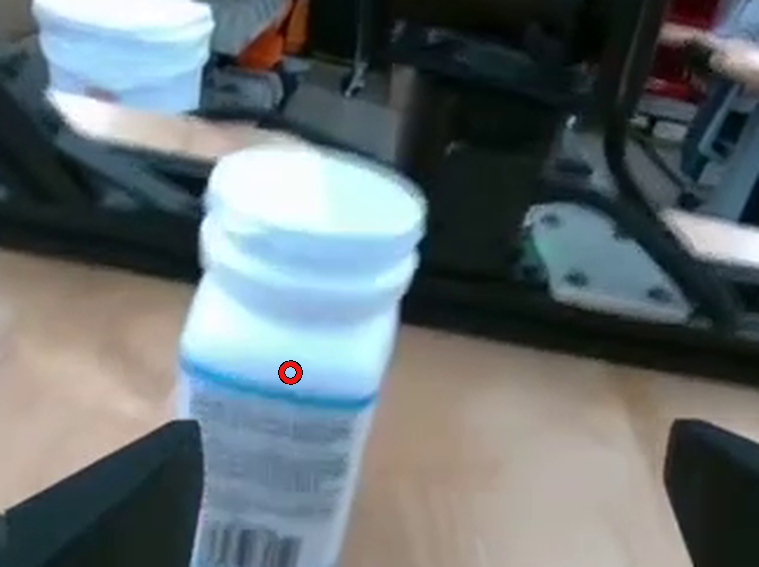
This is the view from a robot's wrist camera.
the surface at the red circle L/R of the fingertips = Left
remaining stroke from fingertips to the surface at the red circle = 0.019 m
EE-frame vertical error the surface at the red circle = Up 0.004 m
